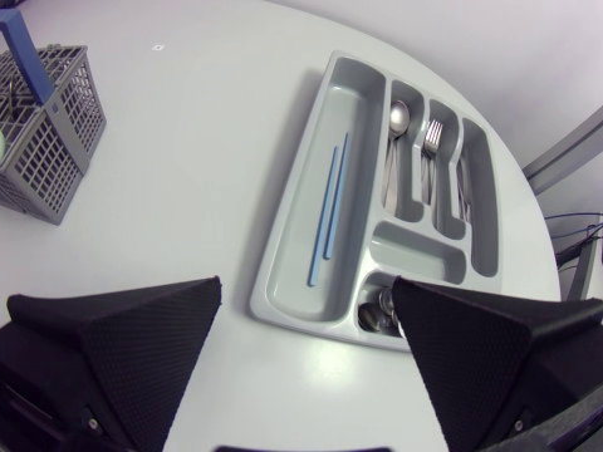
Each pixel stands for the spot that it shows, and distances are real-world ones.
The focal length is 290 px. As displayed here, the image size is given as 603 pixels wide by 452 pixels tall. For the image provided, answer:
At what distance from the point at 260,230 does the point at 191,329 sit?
20.7cm

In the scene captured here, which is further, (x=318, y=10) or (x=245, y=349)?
(x=318, y=10)

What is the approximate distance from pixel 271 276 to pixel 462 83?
66.3 centimetres

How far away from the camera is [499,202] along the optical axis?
1.085 ft

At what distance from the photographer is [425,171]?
0.377m

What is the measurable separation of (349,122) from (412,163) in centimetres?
10.5

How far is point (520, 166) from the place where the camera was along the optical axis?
2.404ft

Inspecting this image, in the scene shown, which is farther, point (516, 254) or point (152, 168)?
point (516, 254)

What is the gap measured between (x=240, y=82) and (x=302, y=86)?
3.56 inches

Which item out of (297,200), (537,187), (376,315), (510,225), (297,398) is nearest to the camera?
(297,398)

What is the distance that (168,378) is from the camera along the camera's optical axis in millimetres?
65

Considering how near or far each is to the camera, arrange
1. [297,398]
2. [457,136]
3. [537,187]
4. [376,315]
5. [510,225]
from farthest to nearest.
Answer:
[537,187]
[510,225]
[457,136]
[376,315]
[297,398]

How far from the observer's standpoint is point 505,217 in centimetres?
40.0

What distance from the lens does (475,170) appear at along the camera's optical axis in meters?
0.387

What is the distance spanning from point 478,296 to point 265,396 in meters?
0.226

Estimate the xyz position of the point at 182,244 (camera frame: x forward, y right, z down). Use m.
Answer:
(0.259, -0.114, 0.018)

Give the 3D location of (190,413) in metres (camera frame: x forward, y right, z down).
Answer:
(0.201, -0.100, 0.169)

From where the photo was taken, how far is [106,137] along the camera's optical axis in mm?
275

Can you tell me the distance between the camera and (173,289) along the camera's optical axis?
7.4 cm

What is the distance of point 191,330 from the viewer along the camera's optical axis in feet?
0.263

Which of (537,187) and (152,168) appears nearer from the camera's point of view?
(152,168)

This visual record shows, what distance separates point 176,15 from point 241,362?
0.571 meters

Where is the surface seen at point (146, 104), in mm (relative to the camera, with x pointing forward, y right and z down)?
(306, -202, -153)
